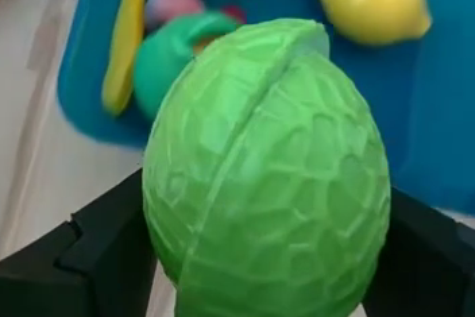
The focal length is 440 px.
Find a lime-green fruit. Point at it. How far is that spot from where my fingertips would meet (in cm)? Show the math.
Where the fingertips would meet: pixel (248, 186), depth: about 11.0 cm
Lime-green fruit: pixel (265, 182), depth: about 6.2 cm
Forward = object depth - fingertip depth = 6.2 - 11.0 = -4.8 cm
Right of the fingertips: about -0.2 cm
Down from the fingertips: about -0.9 cm
Total distance = sqrt(forward^2 + right^2 + down^2) = sqrt((-4.8)^2 + (-0.2)^2 + (-0.9)^2) = 4.9 cm
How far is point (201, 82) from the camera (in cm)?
7.1
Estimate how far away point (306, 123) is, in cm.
6.5
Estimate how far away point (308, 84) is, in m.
0.069
